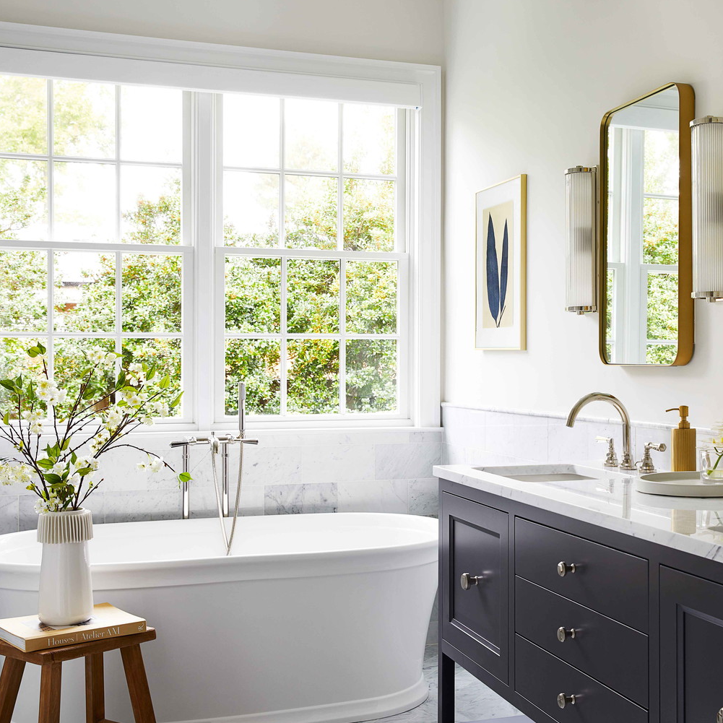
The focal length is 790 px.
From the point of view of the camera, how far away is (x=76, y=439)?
3470mm

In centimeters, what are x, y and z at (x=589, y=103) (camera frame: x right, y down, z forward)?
(78, -89, 272)

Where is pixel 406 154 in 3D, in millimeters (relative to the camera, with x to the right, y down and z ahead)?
(230, -1062, 4058)

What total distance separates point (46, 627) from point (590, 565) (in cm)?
168

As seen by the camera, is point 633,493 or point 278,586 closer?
point 633,493

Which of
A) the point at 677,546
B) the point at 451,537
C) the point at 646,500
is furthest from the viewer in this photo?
the point at 451,537

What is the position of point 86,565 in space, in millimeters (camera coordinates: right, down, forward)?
(-860, 639, 2474)

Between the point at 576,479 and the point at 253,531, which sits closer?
the point at 576,479

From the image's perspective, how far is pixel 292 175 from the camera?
390cm

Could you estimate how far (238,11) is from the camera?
372 cm

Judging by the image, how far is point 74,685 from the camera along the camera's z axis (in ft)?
8.82

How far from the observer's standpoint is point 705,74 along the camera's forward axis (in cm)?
217

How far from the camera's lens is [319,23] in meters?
3.82

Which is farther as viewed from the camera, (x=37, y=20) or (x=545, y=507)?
(x=37, y=20)

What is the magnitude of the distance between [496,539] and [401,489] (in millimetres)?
1844

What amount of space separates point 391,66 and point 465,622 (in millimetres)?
2757

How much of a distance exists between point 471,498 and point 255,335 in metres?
1.86

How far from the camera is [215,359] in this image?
148 inches

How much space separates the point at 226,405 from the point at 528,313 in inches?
63.0

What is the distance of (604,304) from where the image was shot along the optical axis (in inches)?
101

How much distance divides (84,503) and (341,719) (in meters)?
1.48

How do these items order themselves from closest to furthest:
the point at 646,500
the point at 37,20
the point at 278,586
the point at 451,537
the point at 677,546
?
the point at 677,546 → the point at 646,500 → the point at 451,537 → the point at 278,586 → the point at 37,20

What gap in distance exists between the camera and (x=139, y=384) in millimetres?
2522
